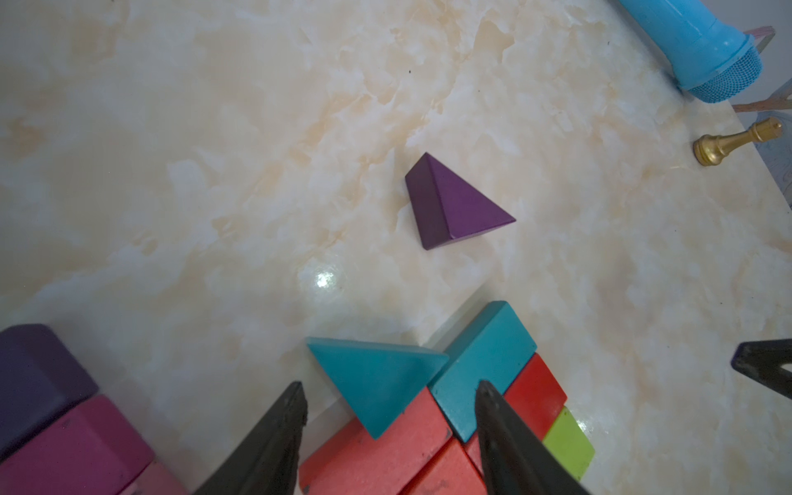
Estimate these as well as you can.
Operator: The green brick is on the left or the right of the end effector? Answer in JSON.
Robot: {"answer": "right"}
Operator: What distance is the teal triangle at (380, 375) from the robot's fingertips? Answer in cm. Roughly is fine. Answer in JSON.
Robot: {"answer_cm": 1}
Operator: From the fingertips, how far forward (along the gripper axis) is the purple triangle at (455, 212)? Answer in cm. Roughly is fine. Answer in JSON.
Robot: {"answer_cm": 6}
Operator: What direction, left or right, puts the gripper in line with the purple triangle at (455, 212)? Answer in JSON.
Robot: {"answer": "right"}
Operator: What is the remaining forward travel for the fingers to reach the green brick? Answer in cm. Roughly is fine. Answer in JSON.
Robot: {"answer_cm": 2}
